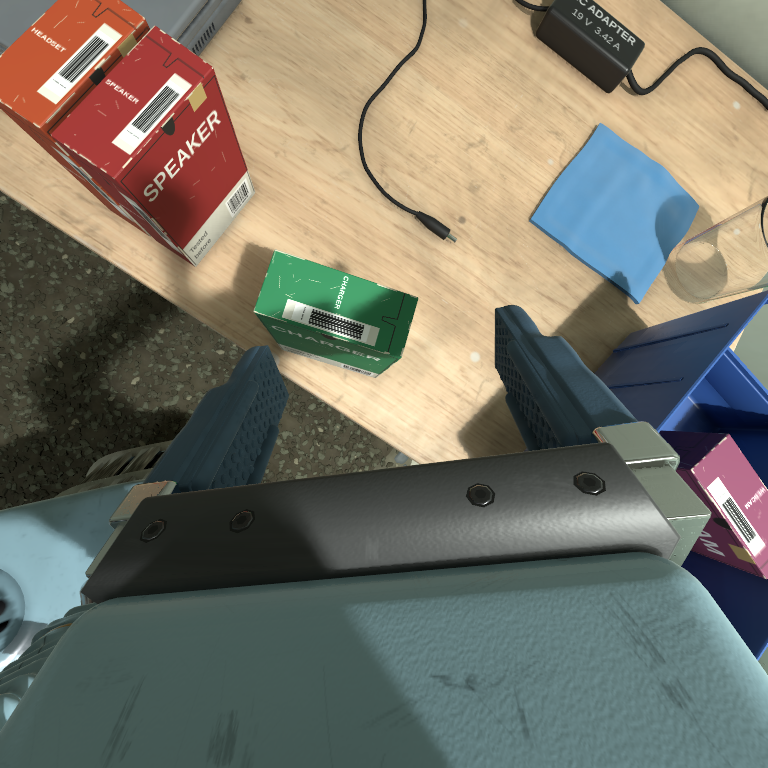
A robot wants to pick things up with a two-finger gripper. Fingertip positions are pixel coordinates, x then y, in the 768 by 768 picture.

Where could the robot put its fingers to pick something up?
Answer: [[313, 378], [361, 261]]

